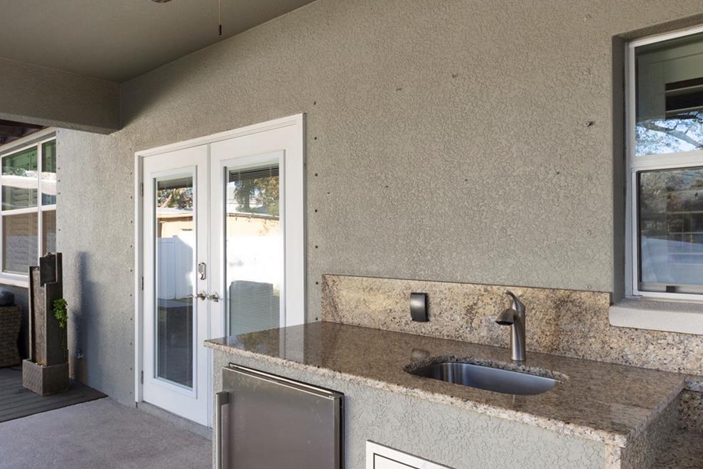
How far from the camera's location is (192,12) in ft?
9.74

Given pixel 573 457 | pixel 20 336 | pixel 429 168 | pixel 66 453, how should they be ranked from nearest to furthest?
pixel 573 457 → pixel 429 168 → pixel 66 453 → pixel 20 336

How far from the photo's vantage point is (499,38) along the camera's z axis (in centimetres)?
229

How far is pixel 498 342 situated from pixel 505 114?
93 cm

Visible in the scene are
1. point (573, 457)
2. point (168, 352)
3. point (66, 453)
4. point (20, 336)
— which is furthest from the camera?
point (20, 336)

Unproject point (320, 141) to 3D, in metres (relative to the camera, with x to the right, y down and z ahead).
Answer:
(-0.18, -0.52, 2.94)

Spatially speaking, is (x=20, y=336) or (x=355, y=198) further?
(x=20, y=336)

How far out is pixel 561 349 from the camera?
6.99ft

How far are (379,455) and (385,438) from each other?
0.06 metres

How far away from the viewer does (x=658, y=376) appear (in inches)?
73.2

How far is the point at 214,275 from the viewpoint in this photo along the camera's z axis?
12.1 feet

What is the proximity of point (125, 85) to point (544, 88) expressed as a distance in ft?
11.5

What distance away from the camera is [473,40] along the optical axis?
236cm

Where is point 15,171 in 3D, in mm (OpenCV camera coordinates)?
(-4397, -815, 6373)

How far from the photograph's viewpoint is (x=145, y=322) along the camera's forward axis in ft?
13.9

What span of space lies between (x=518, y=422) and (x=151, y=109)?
3608 millimetres

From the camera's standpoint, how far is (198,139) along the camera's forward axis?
144 inches

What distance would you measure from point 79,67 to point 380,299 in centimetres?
303

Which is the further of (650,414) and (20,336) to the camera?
(20,336)

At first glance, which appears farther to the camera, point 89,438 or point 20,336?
point 20,336

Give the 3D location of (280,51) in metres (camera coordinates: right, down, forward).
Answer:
(-0.44, -1.11, 3.13)

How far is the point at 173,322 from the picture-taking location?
4.05 meters

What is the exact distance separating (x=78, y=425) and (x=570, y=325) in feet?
11.8
